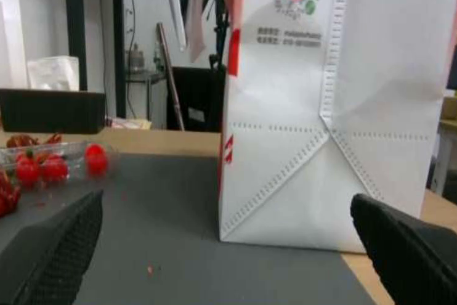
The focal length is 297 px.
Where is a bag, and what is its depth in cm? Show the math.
Location: (335, 118)
Edge pixels: (225, 94), (440, 110)
Apparent span = √((440 − 225)² + (110 − 94)²) = 216 px
Actual span ≈ 19.6 cm
Distance from the camera = focal length × actual span ÷ apparent span = 297 × 19.6 ÷ 216 = 27.0 cm
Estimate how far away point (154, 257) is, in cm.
28.3
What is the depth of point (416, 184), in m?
0.284
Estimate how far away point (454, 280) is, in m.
0.071
